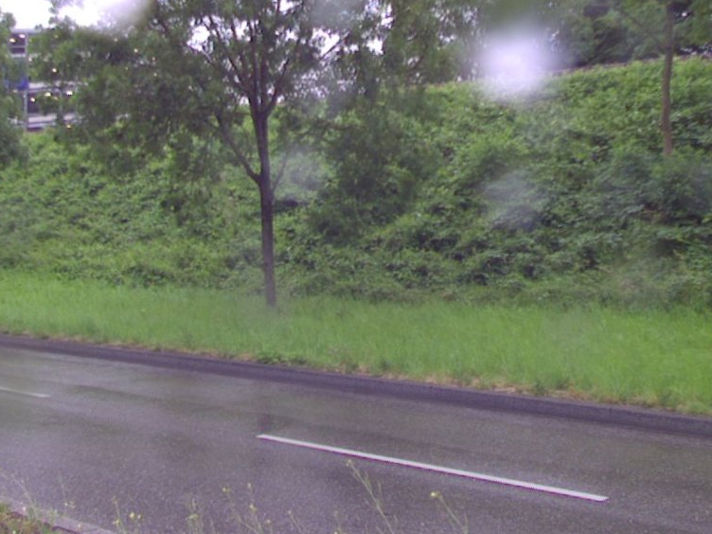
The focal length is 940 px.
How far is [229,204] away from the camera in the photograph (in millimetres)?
24317

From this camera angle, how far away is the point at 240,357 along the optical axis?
499 inches

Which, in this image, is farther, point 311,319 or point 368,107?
point 368,107

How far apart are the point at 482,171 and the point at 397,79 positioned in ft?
24.6

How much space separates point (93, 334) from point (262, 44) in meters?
6.07

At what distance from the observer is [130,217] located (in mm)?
29187

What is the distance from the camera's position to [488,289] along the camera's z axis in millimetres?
18658

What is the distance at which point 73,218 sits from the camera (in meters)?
31.1

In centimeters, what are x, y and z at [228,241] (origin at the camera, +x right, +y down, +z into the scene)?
(-325, -63, 2375)

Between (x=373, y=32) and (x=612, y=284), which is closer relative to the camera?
(x=373, y=32)

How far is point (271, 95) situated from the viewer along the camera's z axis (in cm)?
1827

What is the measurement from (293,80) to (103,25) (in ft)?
10.4

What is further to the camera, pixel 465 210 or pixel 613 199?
pixel 465 210

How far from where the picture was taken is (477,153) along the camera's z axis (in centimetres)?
2258

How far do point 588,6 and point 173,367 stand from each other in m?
11.3

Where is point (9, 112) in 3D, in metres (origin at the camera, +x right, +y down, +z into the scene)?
(-9.96, -4.33, 26.18)

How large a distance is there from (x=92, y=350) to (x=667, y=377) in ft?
27.0

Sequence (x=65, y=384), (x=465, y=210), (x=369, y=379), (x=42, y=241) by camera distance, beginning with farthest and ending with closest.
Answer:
(x=42, y=241) > (x=465, y=210) > (x=65, y=384) > (x=369, y=379)

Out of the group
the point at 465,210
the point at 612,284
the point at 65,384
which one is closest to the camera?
the point at 65,384

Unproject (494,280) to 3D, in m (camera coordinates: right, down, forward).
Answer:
(2.60, 0.23, 18.46)

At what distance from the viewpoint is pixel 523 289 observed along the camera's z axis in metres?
17.7

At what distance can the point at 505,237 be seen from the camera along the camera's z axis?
68.4ft

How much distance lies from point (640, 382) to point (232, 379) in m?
4.95
